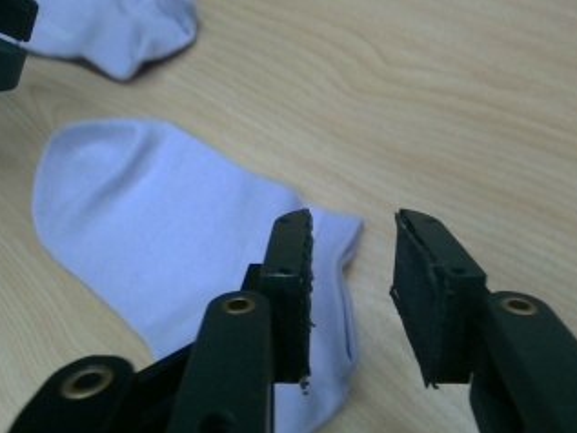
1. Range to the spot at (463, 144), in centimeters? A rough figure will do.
It's about 17 centimeters away.
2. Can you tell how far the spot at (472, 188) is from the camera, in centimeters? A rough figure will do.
The spot at (472, 188) sits about 16 centimeters away.
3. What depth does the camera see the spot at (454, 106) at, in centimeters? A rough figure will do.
19 centimeters from the camera.
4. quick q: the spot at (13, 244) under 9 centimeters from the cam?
No
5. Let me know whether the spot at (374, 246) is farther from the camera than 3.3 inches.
Yes
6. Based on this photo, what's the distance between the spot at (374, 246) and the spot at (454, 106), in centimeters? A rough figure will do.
Around 8 centimeters.
